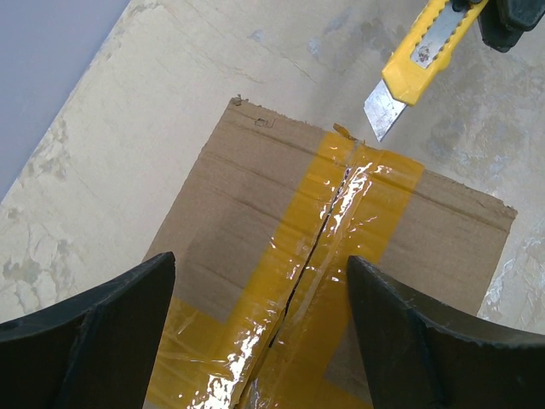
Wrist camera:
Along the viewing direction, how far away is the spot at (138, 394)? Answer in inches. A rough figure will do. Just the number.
4

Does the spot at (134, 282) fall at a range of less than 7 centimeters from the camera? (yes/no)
No

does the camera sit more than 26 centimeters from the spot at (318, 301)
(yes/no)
No

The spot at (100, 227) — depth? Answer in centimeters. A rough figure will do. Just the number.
37

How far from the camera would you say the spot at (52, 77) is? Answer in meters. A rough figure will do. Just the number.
0.38

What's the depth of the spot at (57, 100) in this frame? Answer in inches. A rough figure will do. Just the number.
16

